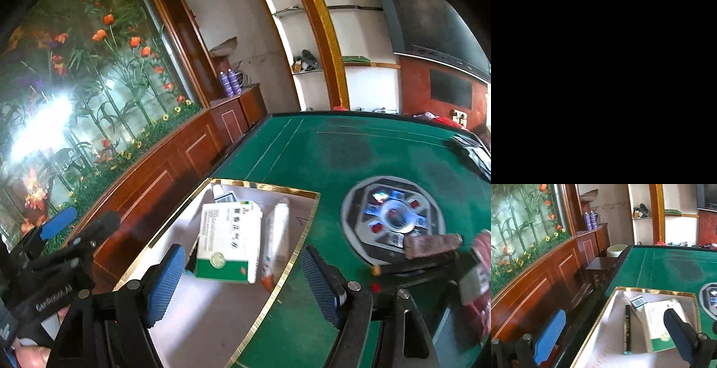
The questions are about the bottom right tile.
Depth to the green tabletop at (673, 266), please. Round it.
Around 47 centimeters.
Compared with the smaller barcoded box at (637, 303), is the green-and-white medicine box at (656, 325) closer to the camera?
yes
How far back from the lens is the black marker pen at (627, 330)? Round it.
Approximately 27 centimeters.
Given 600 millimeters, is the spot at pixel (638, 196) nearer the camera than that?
no
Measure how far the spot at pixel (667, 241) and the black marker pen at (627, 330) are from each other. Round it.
Looks like 156 centimeters.
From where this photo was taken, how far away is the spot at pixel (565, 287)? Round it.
Maybe 120 centimeters.
